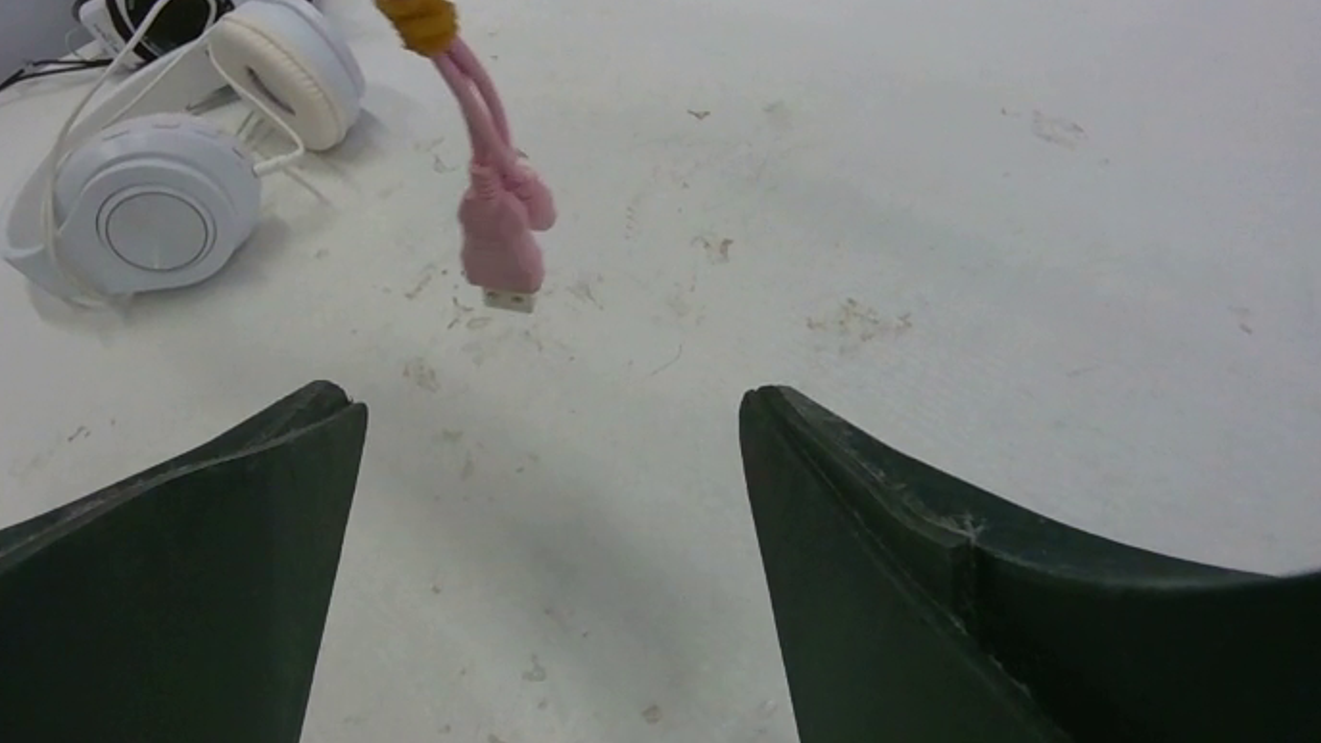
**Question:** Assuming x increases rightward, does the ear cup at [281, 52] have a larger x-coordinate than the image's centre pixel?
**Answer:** no

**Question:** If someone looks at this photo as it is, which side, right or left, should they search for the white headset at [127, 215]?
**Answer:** left

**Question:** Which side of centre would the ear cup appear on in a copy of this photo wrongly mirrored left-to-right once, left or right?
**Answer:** right

